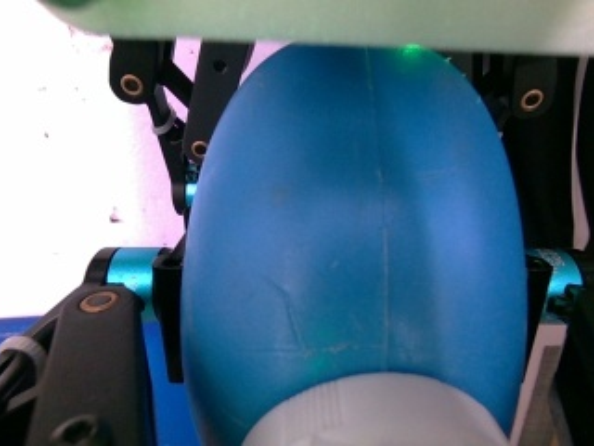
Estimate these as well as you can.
Give me the range from the camera to the spot at pixel (591, 106). Answer in centimeters. Leave out the unit.
Answer: 32.8
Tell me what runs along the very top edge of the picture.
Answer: It is a smooth, pale green band, but it's too close to the camera to tell what it belongs to.
From the bottle at pixel (349, 261), how far is the spot at pixel (505, 393) (centimeters)? Leave out the unit.
Answer: 3.5
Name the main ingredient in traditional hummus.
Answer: Chickpeas
Relative to the bottle at pixel (349, 261), how far back does the spot at pixel (149, 140) sit (centimeters)? Leave out the unit.
Answer: 23.2
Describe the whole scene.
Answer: A large, smooth blue object, probably a plastic bottle with a white cap, fills the middle of the view between black jointed gripper parts. The background is a bright pinkish white on the left and dark on the right, and a small green glow shows near the top of the blue surface.
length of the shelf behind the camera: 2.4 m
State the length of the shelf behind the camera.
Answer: 2.4 m
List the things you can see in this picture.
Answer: There is a rounded blue object with a white part at one end, black gripper linkages with teal metal parts, and a pale green band.
